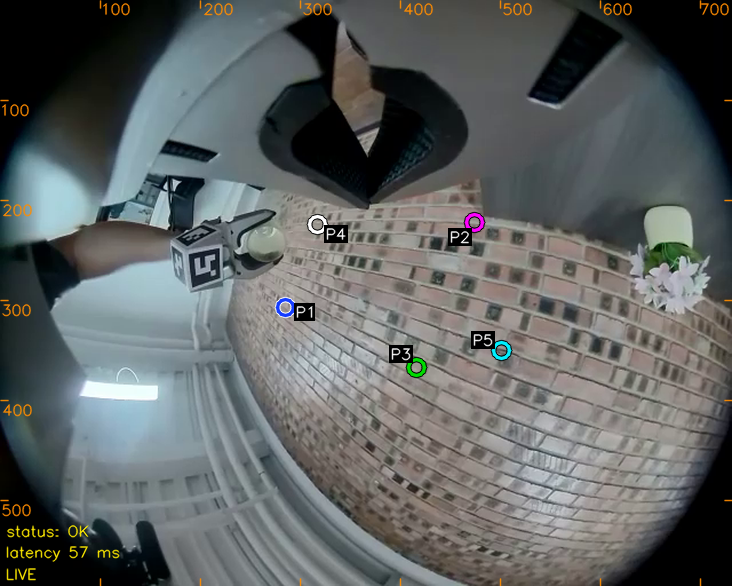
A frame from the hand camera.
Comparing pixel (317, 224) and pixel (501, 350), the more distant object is pixel (317, 224).
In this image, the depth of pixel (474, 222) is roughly 49.8 cm.
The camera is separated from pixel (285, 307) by 113.0 cm.
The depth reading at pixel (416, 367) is 54.6 cm.
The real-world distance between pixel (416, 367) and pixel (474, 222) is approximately 52.7 cm.
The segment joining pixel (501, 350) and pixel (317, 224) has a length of 112.4 cm.
